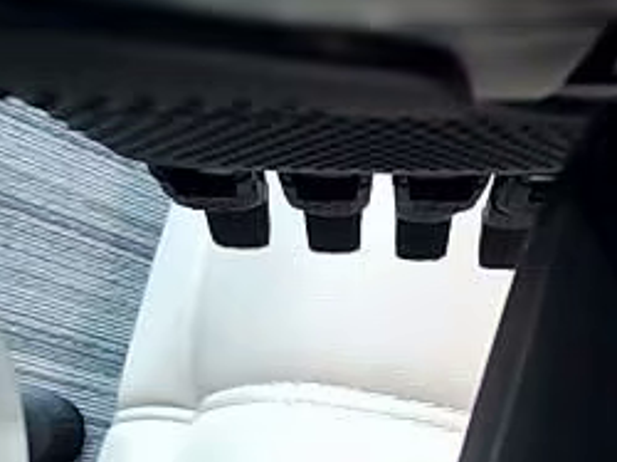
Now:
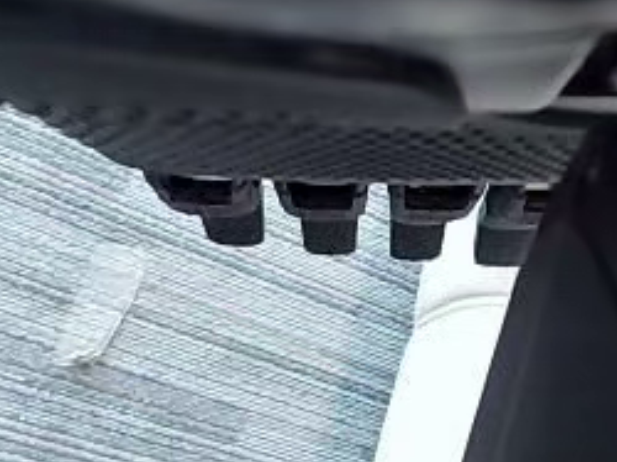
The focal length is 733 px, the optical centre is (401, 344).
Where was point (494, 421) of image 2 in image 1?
on the gripper
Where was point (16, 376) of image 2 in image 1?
out of view
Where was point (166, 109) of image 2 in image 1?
on the gripper
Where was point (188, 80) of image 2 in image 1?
on the gripper
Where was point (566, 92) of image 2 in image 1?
on the gripper
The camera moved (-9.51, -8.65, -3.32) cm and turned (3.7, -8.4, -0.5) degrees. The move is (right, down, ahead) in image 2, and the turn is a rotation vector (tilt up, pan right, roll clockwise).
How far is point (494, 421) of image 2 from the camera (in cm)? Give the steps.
In image 1: it moves with the camera, so can't triangulate
Depth by eye ≈ 6.3 cm
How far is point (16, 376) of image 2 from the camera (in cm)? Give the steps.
In image 1: out of view, so can't triangulate
Depth by eye ≈ 58.9 cm
